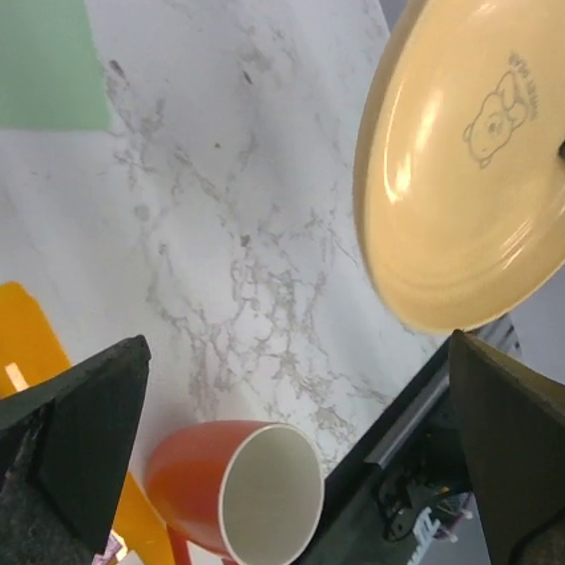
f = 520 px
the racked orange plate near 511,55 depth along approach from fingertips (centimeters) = 13.5
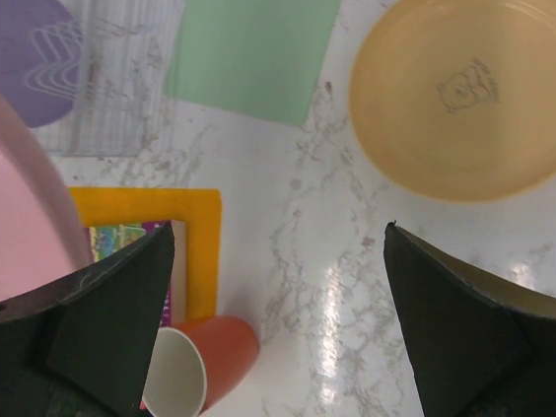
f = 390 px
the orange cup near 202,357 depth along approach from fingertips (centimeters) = 1.6
